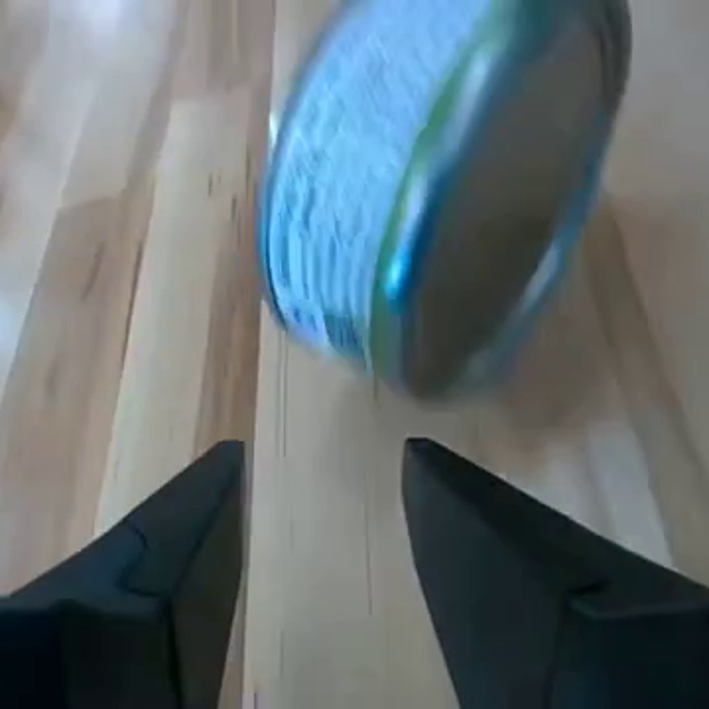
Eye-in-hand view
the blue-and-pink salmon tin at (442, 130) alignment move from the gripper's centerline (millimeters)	right: 15, then up: 55
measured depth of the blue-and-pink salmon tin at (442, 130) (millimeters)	95
